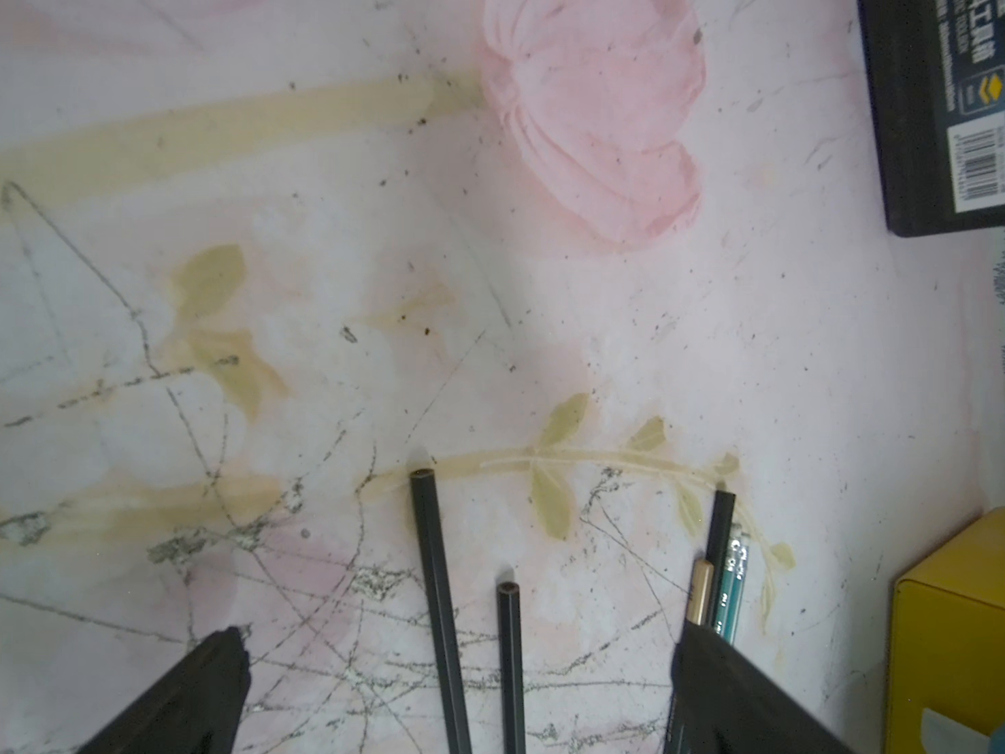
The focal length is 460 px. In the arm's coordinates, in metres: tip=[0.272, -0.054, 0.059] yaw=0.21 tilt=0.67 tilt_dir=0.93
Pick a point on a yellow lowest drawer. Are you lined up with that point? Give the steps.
Yellow lowest drawer: pixel (994, 605)
Spot straight below the gripper: (385, 578)
Offset right in the image ≈ 0.356 m
Offset up in the image ≈ -0.074 m
Image right, in the arm's axes = (cos(yaw), sin(yaw)) = (cos(0.21), sin(0.21)) = (0.978, 0.208)
Image up, in the arm's axes = (-sin(yaw), cos(yaw)) = (-0.208, 0.978)
Move = offset right × image right + offset up × image up = 0.356 × (0.978, 0.208) + (-0.074) × (-0.208, 0.978) = (0.364, 0.002) m
Goal = tip + move = (0.272, -0.054) + (0.364, 0.002) = (0.636, -0.052) m
Distance to move = √(0.364² + 0.002²) = 0.364 m
Lined up (within 0.02 m)? 0.364 ≥ 0.02, so no
